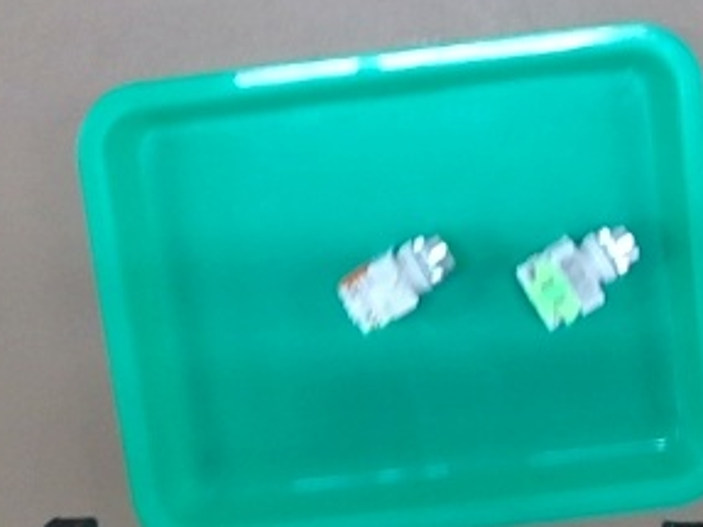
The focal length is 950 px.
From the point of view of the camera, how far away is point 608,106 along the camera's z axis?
0.500 metres

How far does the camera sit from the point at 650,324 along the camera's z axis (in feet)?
1.707

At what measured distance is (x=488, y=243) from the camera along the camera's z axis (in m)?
0.521

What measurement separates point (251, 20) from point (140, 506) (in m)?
0.267

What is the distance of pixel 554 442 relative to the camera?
0.539 metres

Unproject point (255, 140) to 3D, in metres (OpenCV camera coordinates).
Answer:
(-0.051, -0.067, 0.522)

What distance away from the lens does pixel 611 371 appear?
52.7 cm

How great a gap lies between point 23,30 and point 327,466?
11.60 inches

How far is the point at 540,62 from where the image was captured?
483 millimetres

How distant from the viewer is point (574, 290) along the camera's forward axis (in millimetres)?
493

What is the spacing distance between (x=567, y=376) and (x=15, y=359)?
0.311m

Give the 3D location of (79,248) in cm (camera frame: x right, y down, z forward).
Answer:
(-15.0, -0.9, 54.8)

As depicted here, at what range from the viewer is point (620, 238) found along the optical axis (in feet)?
1.624

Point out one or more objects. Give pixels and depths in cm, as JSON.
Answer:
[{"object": "green tray", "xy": [388, 496], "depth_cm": 54.8}]

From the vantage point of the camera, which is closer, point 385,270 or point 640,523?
point 385,270

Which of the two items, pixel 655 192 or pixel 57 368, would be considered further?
pixel 57 368

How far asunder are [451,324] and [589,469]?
0.114m
